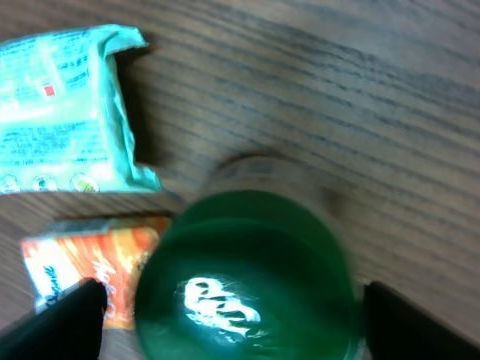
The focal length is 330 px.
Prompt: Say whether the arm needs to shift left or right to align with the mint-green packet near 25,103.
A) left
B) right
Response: A)

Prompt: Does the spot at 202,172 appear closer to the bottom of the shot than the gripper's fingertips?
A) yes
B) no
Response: B)

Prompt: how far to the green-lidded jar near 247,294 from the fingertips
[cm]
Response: 1.7 centimeters

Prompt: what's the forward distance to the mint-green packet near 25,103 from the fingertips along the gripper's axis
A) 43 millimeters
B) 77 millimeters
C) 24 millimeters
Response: B)

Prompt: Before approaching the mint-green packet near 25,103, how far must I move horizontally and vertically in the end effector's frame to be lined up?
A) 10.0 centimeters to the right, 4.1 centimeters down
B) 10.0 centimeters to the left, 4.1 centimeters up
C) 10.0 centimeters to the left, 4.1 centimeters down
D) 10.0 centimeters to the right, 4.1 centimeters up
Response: B)

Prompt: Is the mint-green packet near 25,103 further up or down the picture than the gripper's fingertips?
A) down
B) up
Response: B)

